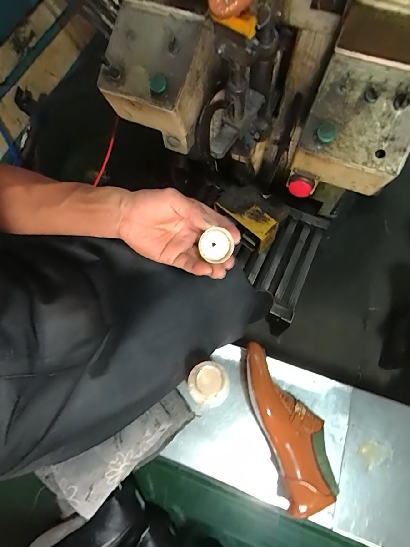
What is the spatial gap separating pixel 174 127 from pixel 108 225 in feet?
1.785

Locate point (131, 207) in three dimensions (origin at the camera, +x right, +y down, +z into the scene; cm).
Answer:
(-9.1, -8.1, 36.7)

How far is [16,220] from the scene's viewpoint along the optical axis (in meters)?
0.401

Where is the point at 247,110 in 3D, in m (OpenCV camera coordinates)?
(0.102, -0.389, 0.713)

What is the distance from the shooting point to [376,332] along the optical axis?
1.332m

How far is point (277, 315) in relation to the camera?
42.57 inches

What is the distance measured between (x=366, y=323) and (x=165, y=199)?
1.325 meters

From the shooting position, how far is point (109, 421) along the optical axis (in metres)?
0.426

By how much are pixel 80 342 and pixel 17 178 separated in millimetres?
234

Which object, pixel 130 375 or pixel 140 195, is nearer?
pixel 140 195

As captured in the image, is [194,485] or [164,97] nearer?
[194,485]

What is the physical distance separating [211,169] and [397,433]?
108.3 cm

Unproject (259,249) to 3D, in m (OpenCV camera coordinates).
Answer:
(0.206, -0.091, 1.120)

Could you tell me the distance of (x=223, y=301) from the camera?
52.3 centimetres

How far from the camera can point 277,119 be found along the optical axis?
1094 millimetres

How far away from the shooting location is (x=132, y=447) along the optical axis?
45.7 centimetres

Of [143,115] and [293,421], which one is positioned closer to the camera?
[293,421]

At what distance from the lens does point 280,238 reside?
1.285m

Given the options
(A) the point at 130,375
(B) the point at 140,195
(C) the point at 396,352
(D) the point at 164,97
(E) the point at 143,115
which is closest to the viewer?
(B) the point at 140,195

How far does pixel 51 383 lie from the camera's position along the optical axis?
0.394 metres

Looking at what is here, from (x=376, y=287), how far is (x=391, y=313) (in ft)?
0.435

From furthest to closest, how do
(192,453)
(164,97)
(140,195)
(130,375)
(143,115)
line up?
1. (143,115)
2. (164,97)
3. (192,453)
4. (130,375)
5. (140,195)

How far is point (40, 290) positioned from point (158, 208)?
0.218 meters
